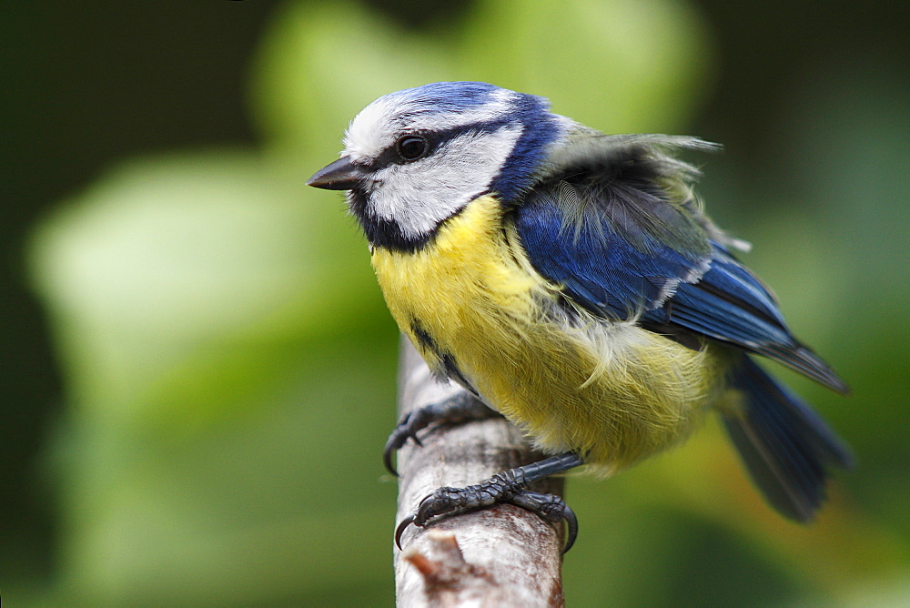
> Is the bird seen at (571, 295) nearer to the point the photo was taken from than pixel (252, 322)? True or false?
True.
> I'm trying to tell which is farther from the camera, pixel (524, 403) or pixel (362, 58).
Pixel (362, 58).
> does the camera sit more than 30 centimetres from pixel (660, 295)
True or false?
False.
> Pixel (362, 58) is how far from the bird seen at (571, 295), in cm? Round it. Say it as you would aloud.
Ten centimetres.
